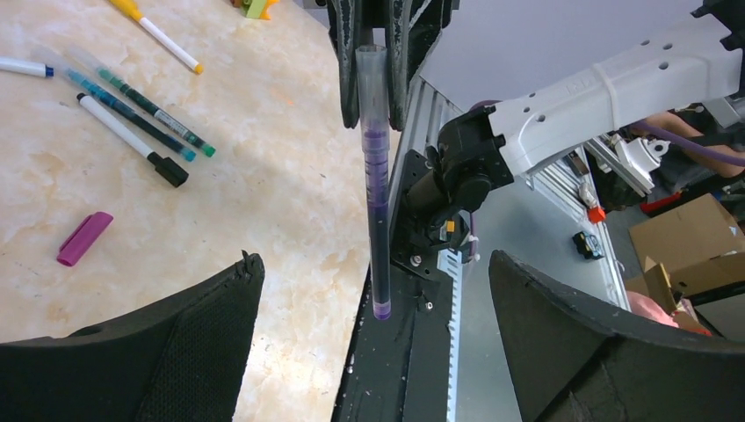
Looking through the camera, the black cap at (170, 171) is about 12.5 inches away.
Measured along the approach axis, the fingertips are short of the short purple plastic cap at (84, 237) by 2.8 inches.
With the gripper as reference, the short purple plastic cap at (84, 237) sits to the left.
